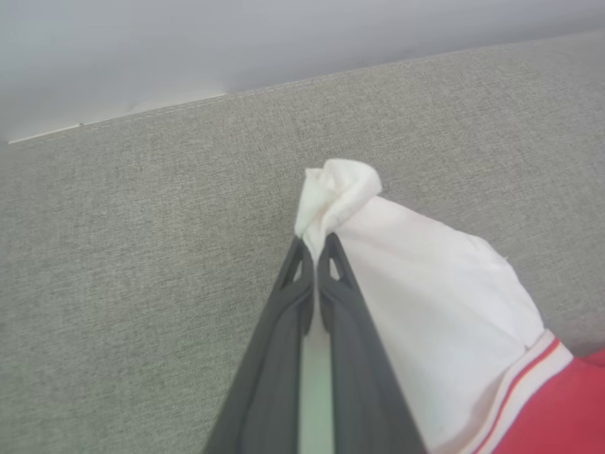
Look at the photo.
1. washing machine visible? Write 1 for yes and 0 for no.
0
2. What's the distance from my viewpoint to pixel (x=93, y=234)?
166 millimetres
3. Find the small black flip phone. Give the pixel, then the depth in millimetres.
not in view
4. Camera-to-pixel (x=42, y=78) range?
293 millimetres
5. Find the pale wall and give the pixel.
(x=181, y=43)
